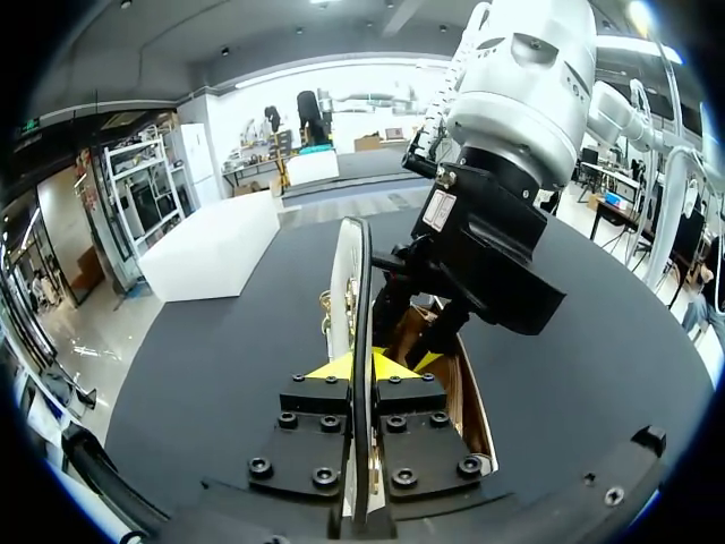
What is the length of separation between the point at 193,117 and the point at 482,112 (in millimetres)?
5981

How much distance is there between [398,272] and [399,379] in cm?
8.6

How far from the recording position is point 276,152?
4.682m

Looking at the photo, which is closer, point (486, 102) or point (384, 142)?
point (486, 102)

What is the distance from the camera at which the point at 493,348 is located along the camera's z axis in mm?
313

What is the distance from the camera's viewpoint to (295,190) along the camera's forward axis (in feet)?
4.327

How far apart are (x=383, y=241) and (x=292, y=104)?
5370mm

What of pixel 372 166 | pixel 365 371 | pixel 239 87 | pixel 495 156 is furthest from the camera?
pixel 239 87

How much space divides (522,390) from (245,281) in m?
0.602

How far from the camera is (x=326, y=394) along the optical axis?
76 millimetres

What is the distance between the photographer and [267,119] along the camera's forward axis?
4.203m

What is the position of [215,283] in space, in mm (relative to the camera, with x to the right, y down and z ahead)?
(-342, 32, 488)

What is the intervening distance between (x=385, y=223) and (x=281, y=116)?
5259 mm

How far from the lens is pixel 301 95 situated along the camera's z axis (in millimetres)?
3464

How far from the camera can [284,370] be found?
33.2 cm

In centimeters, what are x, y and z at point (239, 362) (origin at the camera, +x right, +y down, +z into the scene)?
(-20.7, 15.5, 34.8)

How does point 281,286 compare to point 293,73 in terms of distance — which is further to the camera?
point 293,73

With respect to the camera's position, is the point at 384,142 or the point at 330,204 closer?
the point at 330,204

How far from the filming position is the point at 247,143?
14.961 ft

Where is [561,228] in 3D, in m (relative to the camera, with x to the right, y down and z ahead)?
(0.683, -0.144, 0.602)

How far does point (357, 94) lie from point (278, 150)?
4.163 meters

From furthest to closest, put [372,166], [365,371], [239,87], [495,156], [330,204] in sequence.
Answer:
[239,87] > [372,166] > [330,204] > [495,156] > [365,371]

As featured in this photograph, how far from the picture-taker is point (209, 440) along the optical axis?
0.221 meters
